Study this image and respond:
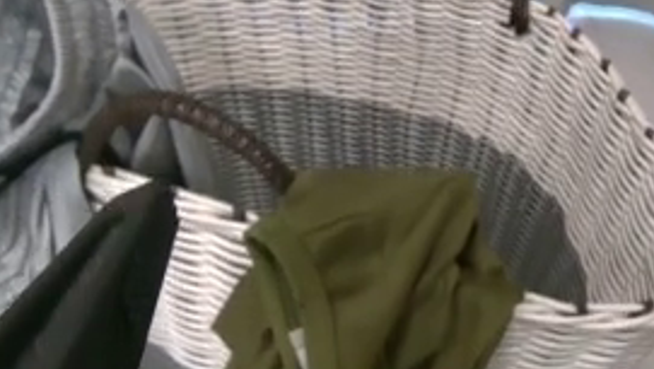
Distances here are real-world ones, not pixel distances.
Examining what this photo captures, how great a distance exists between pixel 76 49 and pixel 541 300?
24.7 centimetres

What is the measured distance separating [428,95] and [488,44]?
3.12 inches

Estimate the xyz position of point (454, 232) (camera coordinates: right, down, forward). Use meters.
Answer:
(0.058, 0.021, 0.346)

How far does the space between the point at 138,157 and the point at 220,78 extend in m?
0.297

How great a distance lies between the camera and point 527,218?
662 mm

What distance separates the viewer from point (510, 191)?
67.1 centimetres

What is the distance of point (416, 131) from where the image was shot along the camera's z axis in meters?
0.686

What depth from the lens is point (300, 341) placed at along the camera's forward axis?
33.2 centimetres

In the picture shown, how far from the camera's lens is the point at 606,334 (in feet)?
1.257

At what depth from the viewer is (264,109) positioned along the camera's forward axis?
2.374ft

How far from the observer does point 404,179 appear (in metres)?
0.338

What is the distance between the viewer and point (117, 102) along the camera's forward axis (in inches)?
14.28

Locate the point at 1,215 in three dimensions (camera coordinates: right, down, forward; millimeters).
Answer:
(-161, 16, 408)

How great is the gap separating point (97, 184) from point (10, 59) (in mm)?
74

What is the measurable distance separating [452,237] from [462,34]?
307mm

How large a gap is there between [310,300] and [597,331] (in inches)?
6.25

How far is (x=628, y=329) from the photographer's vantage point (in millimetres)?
377

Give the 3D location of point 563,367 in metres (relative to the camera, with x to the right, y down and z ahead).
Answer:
(0.128, 0.099, 0.410)
